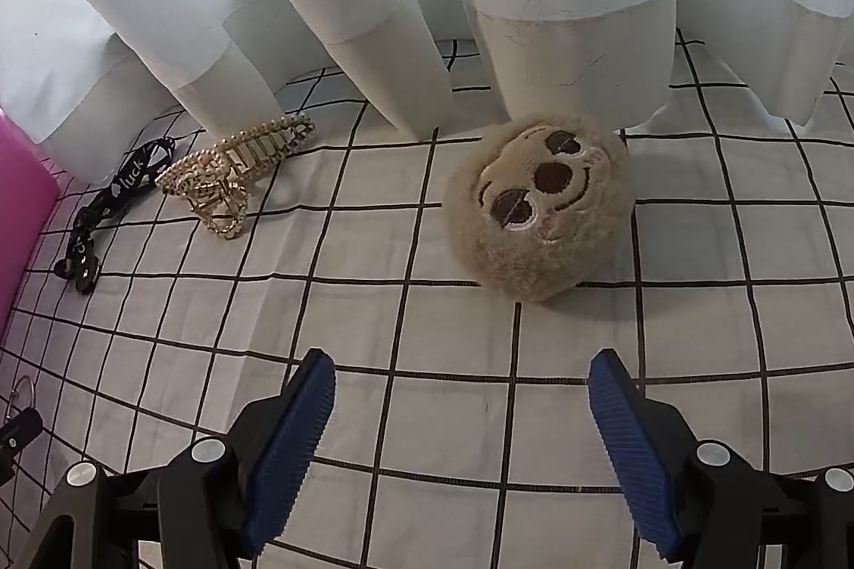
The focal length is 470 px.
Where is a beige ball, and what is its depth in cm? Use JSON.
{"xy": [537, 207], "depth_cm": 15.4}
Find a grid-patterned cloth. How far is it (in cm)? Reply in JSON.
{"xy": [844, 289], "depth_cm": 14.9}
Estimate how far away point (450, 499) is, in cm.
14.9
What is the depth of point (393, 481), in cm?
15.6
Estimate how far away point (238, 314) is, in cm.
20.8
